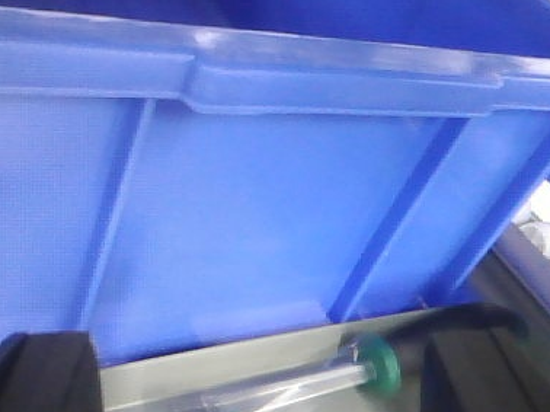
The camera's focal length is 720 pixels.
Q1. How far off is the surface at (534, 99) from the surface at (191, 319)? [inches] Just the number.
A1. 6.5

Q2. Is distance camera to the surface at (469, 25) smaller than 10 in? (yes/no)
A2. no

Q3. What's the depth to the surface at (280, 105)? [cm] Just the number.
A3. 21.8

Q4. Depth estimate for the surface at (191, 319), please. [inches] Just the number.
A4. 12.2

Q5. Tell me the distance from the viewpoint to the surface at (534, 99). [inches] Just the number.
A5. 11.1

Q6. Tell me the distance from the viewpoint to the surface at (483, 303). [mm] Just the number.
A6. 412

